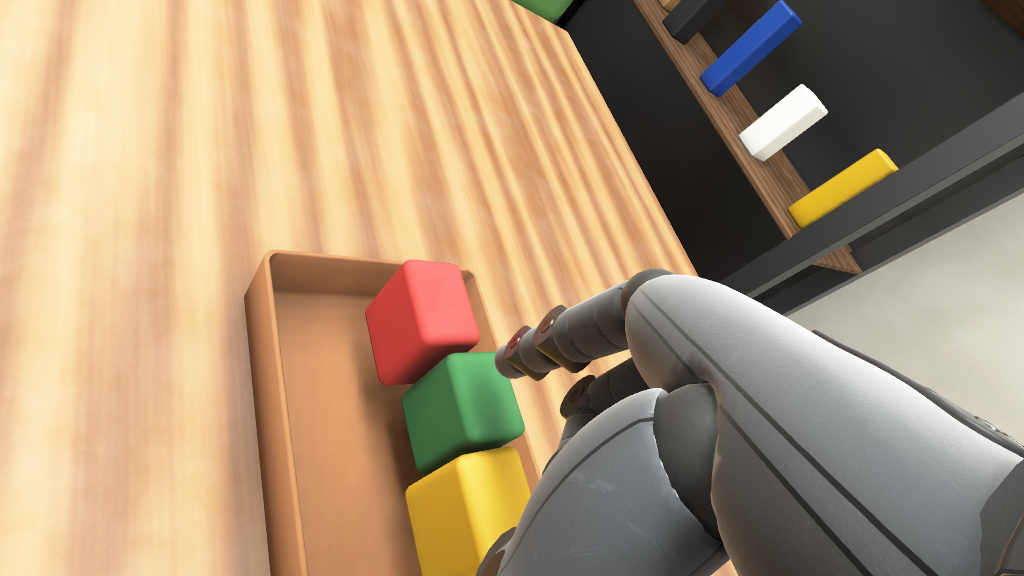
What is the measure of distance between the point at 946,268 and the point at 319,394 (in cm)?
235.2

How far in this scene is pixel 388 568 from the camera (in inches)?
10.47

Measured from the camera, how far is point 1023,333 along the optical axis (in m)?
1.738

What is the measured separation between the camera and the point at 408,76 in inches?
20.72

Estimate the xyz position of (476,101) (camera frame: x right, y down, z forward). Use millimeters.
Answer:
(-40, -211, 583)

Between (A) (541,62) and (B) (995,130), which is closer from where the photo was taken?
(A) (541,62)

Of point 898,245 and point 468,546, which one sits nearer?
point 468,546

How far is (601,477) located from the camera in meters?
0.084

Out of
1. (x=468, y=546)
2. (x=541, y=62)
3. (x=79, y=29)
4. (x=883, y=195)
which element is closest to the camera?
(x=468, y=546)

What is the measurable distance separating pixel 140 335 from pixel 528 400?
0.808ft

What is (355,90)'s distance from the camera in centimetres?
46.3

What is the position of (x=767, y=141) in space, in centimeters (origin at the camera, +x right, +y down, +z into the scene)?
(69.9, -40.1, 140.9)

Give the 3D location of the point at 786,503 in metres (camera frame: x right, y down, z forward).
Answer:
(0.032, 0.025, 0.061)

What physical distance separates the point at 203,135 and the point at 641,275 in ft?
1.079

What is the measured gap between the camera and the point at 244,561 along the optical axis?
234 millimetres

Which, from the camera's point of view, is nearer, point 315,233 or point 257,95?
point 315,233

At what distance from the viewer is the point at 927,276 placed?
1940 millimetres

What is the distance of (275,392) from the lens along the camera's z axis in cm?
24.3

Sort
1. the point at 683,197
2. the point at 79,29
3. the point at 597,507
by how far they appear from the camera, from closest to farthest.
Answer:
the point at 597,507, the point at 79,29, the point at 683,197

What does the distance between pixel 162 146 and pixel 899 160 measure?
1.833 metres

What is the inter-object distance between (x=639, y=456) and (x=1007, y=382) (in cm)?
239.0

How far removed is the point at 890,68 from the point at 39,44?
6.403 ft

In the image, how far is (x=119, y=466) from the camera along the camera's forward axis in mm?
225
